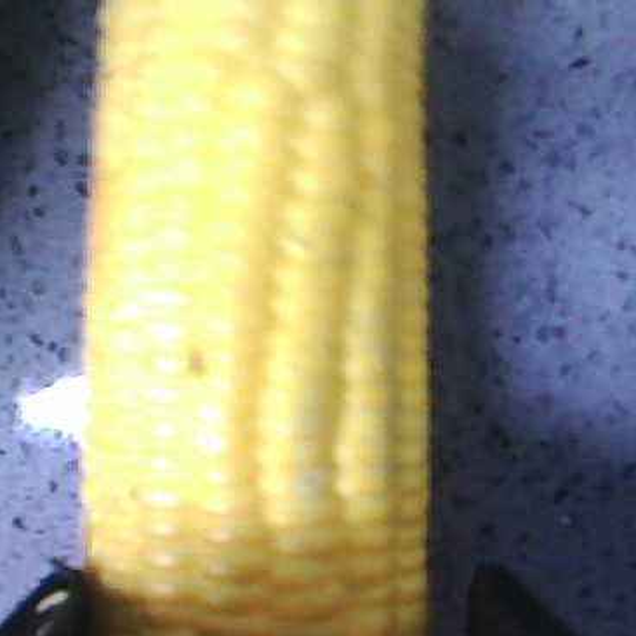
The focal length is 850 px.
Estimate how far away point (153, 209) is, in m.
0.10
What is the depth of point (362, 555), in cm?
9.6
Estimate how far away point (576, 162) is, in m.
0.12
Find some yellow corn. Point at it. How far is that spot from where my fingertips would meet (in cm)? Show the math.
Where the fingertips would meet: at (288, 629), depth ≈ 11.7 cm
Yellow corn: at (254, 494), depth ≈ 9.3 cm
Forward = object depth - fingertip depth = 9.3 - 11.7 = -2.4 cm
Right of the fingertips ≈ -0.4 cm
Down from the fingertips ≈ -2.1 cm
Total distance = √(forward² + right² + down²) = √((-2.4)² + (-0.4)² + (-2.1)²) = 3.2 cm
